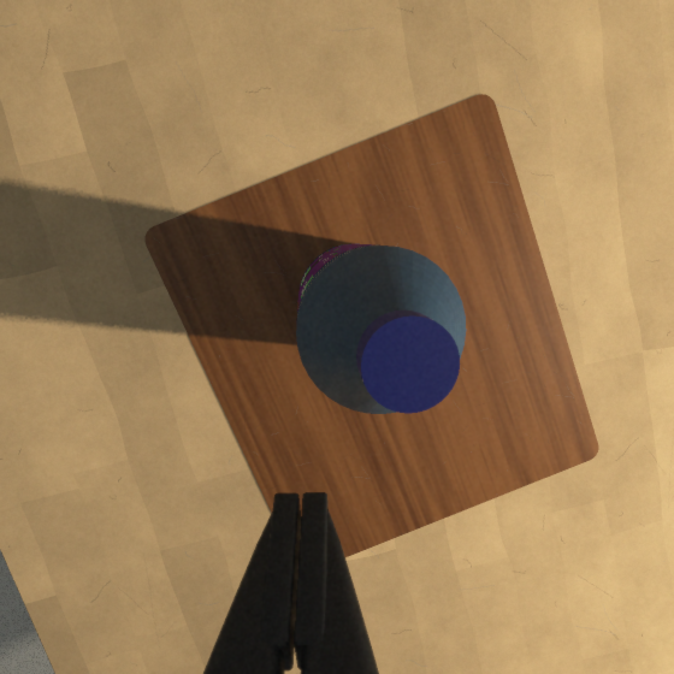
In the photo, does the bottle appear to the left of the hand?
no
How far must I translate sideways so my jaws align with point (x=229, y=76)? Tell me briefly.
Probably 0.054 meters to the left.
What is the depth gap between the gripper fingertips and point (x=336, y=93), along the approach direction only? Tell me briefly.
Approx. 0.257 meters.
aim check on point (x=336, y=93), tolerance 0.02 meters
no
